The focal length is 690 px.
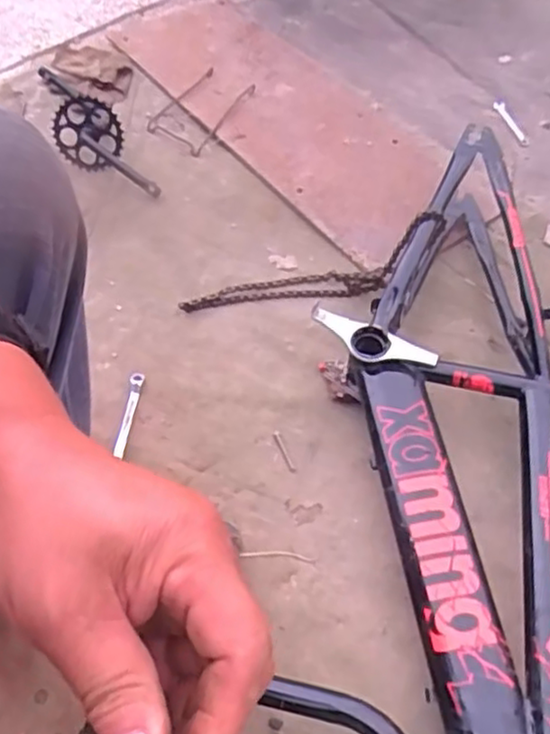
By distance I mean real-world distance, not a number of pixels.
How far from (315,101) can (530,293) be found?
1.762 feet

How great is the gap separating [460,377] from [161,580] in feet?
2.087

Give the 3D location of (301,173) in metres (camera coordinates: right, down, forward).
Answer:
(0.041, -0.296, 1.081)

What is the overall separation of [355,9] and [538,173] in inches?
21.49

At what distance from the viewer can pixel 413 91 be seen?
3.853ft

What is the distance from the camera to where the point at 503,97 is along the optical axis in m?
1.174

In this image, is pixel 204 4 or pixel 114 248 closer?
pixel 114 248

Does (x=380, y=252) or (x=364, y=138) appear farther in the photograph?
(x=364, y=138)

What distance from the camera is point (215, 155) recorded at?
112.6 cm

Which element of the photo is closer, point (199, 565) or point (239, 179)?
point (199, 565)

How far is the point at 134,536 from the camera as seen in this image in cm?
22.5

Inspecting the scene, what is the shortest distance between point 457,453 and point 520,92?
2.265 ft

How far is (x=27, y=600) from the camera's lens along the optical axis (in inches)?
8.41

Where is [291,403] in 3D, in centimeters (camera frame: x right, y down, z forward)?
(2.1, 4.6, 86.2)

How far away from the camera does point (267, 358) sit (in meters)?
0.907

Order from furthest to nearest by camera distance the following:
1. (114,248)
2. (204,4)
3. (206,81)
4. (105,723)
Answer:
(204,4) > (206,81) > (114,248) > (105,723)

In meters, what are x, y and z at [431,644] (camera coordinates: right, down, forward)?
(0.149, 0.264, 0.650)

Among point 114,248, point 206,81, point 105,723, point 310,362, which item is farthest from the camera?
point 206,81

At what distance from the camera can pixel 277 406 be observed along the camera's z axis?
86.5 cm

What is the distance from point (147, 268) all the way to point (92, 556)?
32.82 inches

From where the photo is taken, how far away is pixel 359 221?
3.404 feet

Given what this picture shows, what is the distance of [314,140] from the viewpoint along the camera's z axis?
43.92 inches

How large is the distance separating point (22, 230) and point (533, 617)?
22.15 inches
